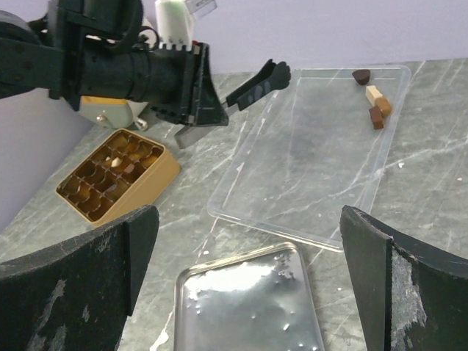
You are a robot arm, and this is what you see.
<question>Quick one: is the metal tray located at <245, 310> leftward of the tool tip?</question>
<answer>Yes</answer>
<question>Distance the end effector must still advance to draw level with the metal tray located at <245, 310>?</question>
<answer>4.6 centimetres</answer>
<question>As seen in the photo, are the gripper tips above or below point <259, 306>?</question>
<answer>Above</answer>
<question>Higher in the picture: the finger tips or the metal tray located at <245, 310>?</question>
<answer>The finger tips</answer>
